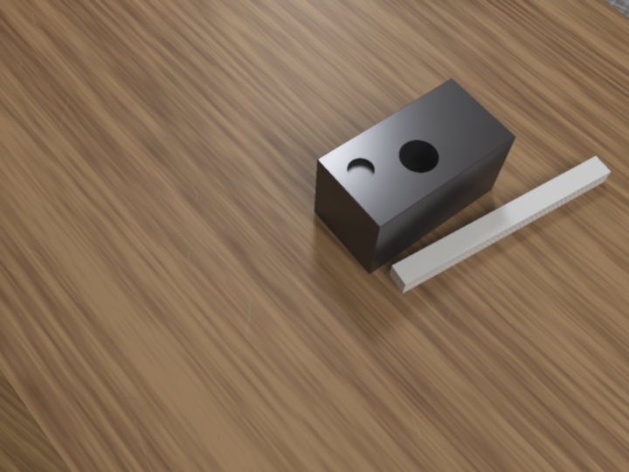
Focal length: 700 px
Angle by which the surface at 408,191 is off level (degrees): 0 degrees
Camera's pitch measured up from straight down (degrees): 29 degrees
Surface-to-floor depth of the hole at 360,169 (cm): 0.4 centimeters
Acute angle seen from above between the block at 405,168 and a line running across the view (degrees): 37 degrees
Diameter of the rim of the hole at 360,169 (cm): 1.4 centimeters
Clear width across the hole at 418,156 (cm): 2.1 centimeters
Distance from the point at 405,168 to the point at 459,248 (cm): 5.7 centimeters
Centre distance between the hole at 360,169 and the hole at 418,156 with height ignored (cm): 3.1 centimeters
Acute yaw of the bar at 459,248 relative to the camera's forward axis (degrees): 56 degrees
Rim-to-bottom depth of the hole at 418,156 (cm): 2.0 centimeters
